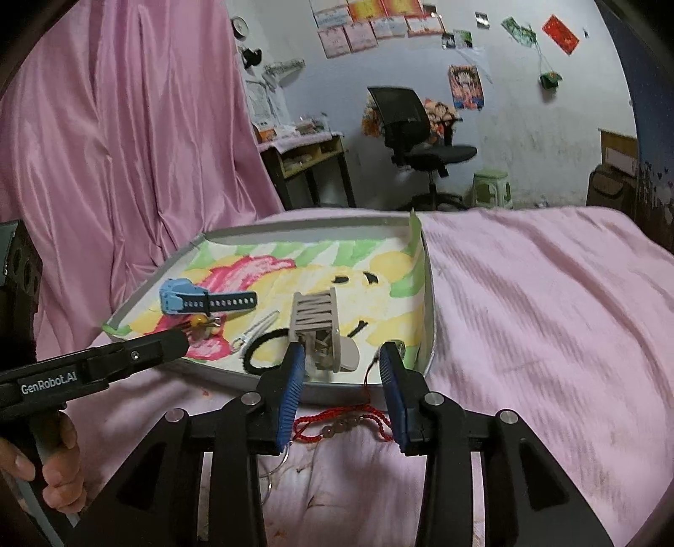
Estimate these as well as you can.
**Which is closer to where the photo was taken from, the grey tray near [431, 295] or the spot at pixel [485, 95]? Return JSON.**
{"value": "grey tray near [431, 295]"}

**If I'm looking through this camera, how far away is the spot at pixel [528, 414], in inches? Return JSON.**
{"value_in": 4.4}

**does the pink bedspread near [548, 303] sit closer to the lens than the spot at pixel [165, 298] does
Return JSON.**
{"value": true}

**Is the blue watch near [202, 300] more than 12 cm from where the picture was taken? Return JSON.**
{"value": true}

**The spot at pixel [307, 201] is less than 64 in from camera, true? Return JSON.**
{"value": false}

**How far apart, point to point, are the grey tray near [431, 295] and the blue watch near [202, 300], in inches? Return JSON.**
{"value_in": 8.0}

